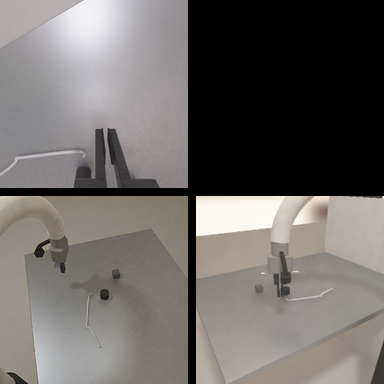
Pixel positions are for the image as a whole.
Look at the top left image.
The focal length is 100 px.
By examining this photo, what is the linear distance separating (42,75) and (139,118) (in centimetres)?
20.5

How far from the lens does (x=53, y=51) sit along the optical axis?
16.5 centimetres

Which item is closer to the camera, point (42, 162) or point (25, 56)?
point (25, 56)

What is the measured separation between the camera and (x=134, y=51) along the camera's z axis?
0.545ft

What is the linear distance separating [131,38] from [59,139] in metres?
0.243

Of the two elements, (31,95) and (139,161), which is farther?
(139,161)

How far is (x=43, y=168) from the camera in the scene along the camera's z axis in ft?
0.756

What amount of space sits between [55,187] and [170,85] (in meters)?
0.357

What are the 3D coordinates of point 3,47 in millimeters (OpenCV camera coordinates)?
(-152, -79, 163)

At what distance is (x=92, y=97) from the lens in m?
0.186

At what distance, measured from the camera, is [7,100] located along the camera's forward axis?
18.7 centimetres

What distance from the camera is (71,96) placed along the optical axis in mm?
185

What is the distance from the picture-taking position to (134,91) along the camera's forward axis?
0.184m

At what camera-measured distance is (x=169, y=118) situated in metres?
0.199

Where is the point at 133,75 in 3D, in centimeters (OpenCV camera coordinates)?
(7.3, -3.3, 17.6)

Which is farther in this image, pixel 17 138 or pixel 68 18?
pixel 17 138

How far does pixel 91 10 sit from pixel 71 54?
7.2 centimetres
